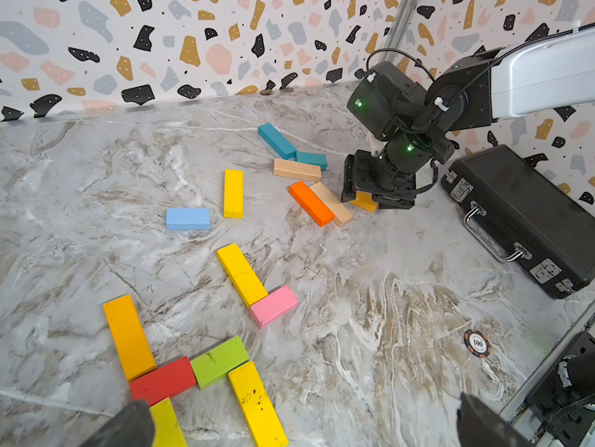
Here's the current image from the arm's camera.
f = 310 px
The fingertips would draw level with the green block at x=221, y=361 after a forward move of nineteen centimetres.
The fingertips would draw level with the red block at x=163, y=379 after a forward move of sixteen centimetres.
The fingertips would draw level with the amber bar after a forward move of twenty centimetres.
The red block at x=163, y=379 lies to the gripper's left.
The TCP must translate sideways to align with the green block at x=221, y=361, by nine centimetres to the left.
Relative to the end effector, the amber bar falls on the left.
